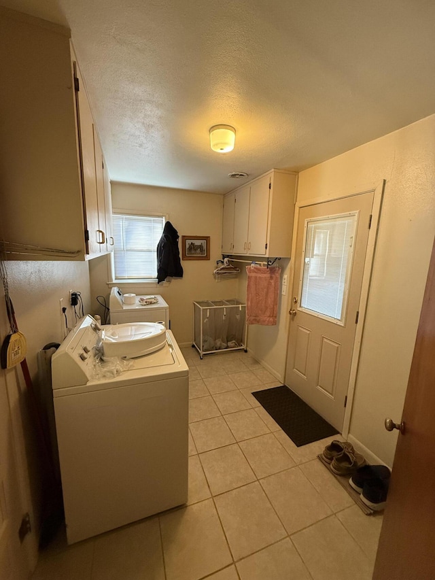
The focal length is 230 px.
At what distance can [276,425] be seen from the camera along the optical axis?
83.0 inches

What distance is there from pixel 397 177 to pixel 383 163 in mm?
160

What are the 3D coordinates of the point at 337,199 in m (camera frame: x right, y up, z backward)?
(1.03, 0.78, -1.99)

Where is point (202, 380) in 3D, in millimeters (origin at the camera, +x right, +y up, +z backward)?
(-184, -1087, -2768)

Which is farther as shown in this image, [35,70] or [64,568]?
[64,568]

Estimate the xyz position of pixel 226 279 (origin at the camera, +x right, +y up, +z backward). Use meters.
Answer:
(0.15, 0.17, -3.79)

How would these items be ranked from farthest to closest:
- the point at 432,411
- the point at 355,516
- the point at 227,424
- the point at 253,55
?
the point at 227,424
the point at 355,516
the point at 253,55
the point at 432,411

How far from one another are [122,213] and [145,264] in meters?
0.75

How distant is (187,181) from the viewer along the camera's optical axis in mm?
2889

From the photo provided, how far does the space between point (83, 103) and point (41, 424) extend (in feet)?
5.26

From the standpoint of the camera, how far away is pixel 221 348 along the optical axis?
139 inches

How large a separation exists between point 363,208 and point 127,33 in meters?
1.75

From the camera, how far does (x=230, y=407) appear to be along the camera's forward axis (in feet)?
7.64

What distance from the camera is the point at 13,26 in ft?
2.58

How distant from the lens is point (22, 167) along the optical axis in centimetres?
83

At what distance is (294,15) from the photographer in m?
0.82

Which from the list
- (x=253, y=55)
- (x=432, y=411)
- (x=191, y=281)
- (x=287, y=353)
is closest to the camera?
(x=432, y=411)

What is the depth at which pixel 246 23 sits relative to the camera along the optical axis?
0.85 m

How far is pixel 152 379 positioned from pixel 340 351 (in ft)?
5.32

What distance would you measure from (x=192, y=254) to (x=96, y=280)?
1386mm

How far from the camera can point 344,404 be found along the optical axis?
1979 mm

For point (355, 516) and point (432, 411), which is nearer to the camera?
point (432, 411)

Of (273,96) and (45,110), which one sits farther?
(273,96)
